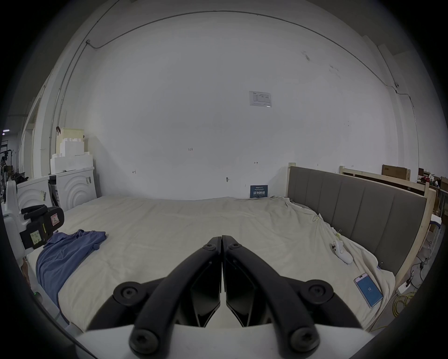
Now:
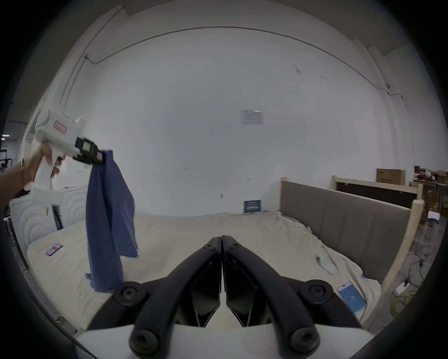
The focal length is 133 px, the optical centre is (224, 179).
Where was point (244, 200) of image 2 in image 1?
[250, 184]
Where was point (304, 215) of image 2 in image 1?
[314, 202]
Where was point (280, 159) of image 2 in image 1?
[288, 144]
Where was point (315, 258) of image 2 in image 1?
[329, 246]
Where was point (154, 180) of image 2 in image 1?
[156, 162]
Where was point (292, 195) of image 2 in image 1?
[301, 181]
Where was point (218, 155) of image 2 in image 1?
[225, 137]
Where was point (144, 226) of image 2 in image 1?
[144, 210]
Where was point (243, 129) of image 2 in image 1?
[251, 110]
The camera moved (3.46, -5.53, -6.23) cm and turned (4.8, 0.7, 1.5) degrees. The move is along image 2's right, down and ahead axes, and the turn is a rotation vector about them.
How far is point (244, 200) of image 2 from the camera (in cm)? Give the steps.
Same point in image 1: (250, 184)
Lens distortion: small
Without the rotation = (250, 184) rotated by (-4.8, -0.7, -1.5) degrees = (249, 195)
Parallax in x = 249 - 244 = 5 px, too small to triangulate
Depth by eye ~ 128.3 cm
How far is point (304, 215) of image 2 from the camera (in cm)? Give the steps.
Same point in image 1: (314, 202)
Lens distortion: too large to triangulate
Depth by eye ~ 76.5 cm
